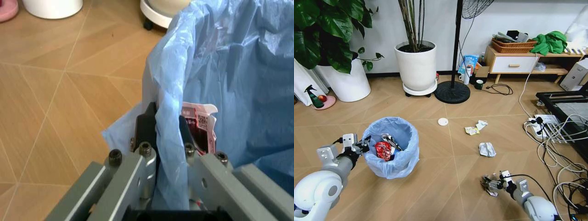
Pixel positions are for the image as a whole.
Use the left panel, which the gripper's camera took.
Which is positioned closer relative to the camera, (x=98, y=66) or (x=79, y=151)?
(x=79, y=151)

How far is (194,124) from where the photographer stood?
163 millimetres

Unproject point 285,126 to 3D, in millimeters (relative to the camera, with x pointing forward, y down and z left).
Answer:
(168, 12, -156)

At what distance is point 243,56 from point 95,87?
61.6cm

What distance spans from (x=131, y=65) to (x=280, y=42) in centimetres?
68.2

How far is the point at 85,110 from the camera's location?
610 millimetres

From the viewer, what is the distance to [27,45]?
2.442ft

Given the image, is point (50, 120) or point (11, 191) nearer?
point (11, 191)

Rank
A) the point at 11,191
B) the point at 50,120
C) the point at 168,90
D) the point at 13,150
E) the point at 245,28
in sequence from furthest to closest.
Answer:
the point at 50,120
the point at 13,150
the point at 11,191
the point at 245,28
the point at 168,90

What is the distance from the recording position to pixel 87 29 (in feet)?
2.908

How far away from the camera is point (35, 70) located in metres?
0.674

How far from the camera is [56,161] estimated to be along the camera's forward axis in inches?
19.51

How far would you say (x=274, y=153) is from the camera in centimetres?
17.8

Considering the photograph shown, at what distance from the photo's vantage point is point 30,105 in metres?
0.584

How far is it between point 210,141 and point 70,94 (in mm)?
629

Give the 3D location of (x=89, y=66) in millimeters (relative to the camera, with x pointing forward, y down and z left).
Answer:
(735, -167, 282)

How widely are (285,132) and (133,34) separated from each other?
87.7 centimetres

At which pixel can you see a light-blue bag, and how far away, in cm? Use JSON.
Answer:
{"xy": [229, 69], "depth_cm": 16.7}
